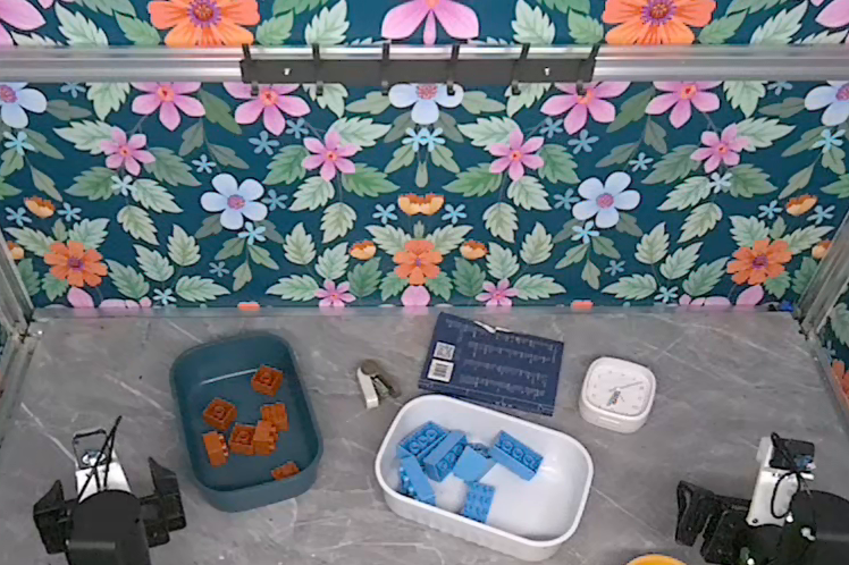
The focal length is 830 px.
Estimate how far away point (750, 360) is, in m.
1.172
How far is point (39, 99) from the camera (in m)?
0.992
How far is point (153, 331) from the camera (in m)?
1.206
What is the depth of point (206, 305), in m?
1.247
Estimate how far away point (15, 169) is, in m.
1.073
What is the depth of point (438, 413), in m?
1.050
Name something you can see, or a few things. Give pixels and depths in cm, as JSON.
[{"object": "small beige metal clip", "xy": [371, 376], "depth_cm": 112.2}, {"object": "dark blue printed card", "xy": [472, 359], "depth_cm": 115.1}]
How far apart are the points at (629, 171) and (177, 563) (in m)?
0.751
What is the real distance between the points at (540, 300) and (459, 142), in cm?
30.4
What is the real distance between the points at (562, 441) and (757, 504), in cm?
24.6
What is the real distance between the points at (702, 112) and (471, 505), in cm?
55.8
